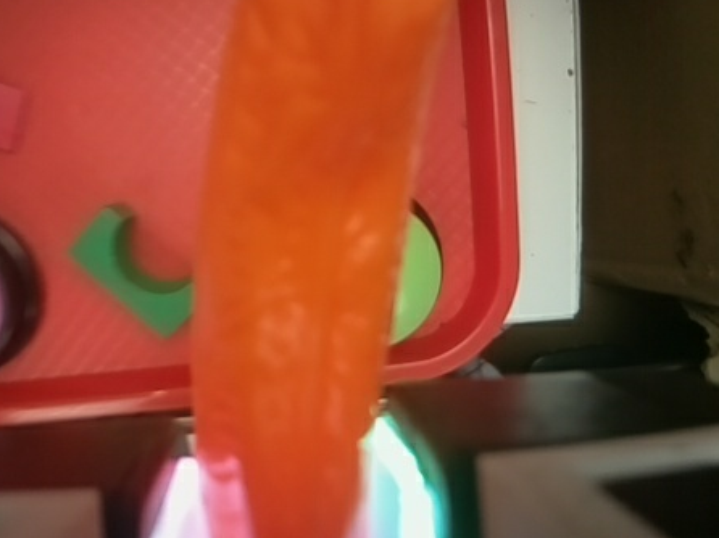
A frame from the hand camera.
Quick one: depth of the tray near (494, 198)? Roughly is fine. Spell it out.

Twenty-five centimetres

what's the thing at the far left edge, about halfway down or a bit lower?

it's a dark, round object that's partly cut off by the edge of the picture.

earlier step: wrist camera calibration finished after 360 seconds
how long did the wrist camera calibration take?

360 seconds

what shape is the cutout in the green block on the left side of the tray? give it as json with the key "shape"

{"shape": "semicircle"}

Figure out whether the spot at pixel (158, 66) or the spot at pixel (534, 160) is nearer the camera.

The spot at pixel (158, 66)

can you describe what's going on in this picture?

a gripper is holding a long, shiny orange object up close to the camera, so it blocks much of the view. behind it is a red tray with a few things on it, including a green block with a curved cutout. the tray is on a white surface, with a dark, brownish area off to the right.

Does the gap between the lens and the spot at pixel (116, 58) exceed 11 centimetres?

Yes

